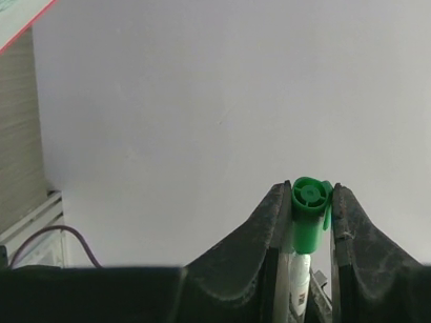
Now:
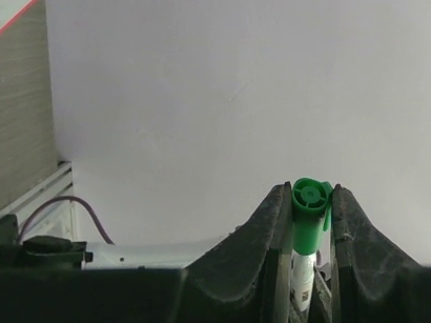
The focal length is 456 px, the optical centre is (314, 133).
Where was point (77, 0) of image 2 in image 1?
[64, 31]
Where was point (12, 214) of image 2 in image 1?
[1, 245]
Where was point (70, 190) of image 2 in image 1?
[61, 220]
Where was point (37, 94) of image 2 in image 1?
[25, 124]
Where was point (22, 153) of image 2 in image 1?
[11, 183]
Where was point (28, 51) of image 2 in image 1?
[16, 82]
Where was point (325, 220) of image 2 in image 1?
on the gripper
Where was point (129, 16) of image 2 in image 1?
[116, 45]
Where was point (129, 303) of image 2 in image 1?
on the gripper
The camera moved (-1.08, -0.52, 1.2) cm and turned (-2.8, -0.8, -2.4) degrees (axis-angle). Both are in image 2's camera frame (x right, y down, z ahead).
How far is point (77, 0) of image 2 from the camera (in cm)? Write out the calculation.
Same point in image 1: (64, 31)
Lens distortion: small
With the camera's turn undone = (64, 31) rotated by (2.8, 0.8, 2.4) degrees = (74, -2)
Parallax in x = 74 - 77 = -3 px, too small to triangulate
Depth by eye ≈ 77.4 cm
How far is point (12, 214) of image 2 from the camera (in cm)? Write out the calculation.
Same point in image 1: (1, 245)
Lens distortion: too large to triangulate
Depth by eye ≈ 67.1 cm
